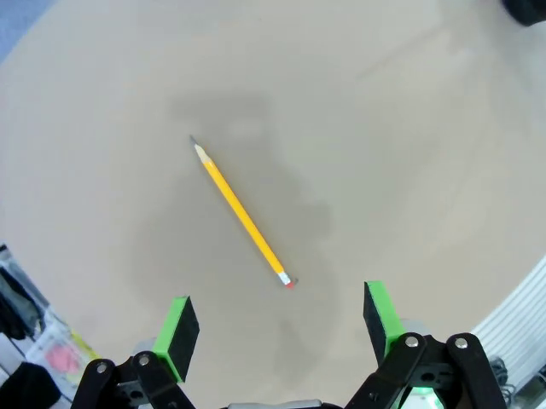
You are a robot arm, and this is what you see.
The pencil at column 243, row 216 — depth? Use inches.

Somewhere near 10 inches.

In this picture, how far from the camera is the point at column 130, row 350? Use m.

The depth is 0.30 meters.

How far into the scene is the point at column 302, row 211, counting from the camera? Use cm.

27 centimeters, roughly.

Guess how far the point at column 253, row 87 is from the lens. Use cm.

Close to 25 centimeters.

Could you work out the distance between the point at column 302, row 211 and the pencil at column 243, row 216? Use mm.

It's about 52 millimeters.

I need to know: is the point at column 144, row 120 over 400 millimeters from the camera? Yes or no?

No

